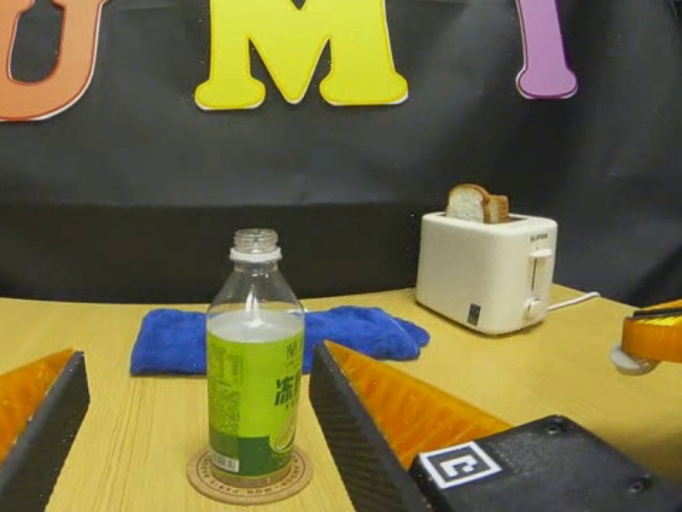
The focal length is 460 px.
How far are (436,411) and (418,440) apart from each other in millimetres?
15

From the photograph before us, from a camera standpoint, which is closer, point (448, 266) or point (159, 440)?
point (159, 440)

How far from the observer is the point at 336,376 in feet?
0.466

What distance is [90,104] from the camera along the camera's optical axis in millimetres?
534

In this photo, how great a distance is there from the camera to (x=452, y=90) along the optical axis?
67.0 centimetres

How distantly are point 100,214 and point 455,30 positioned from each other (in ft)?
2.164

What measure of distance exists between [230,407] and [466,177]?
592mm

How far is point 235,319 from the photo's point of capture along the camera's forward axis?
9.33 inches

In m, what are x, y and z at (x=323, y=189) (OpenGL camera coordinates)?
(-0.025, 0.109, -0.655)

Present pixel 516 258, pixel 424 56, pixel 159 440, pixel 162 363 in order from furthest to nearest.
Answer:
pixel 424 56 > pixel 516 258 > pixel 162 363 > pixel 159 440

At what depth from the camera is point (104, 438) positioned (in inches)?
11.98

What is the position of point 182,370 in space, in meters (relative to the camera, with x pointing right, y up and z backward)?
(-0.155, -0.142, -0.440)

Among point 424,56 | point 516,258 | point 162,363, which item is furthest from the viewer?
point 424,56

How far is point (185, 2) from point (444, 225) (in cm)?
53.6

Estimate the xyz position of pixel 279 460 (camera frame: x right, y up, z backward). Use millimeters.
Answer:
(-28, -154, -270)

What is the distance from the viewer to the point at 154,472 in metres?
0.277

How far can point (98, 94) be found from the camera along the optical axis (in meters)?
0.534

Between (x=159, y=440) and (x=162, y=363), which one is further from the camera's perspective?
(x=162, y=363)

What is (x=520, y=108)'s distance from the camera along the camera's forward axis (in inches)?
27.60

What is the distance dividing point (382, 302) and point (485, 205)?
0.229 meters

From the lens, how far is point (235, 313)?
238 mm

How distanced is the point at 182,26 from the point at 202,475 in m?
0.640
